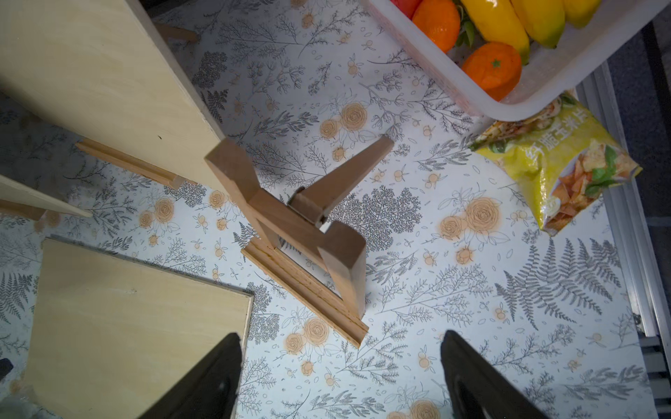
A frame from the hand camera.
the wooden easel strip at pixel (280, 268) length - 0.186 m
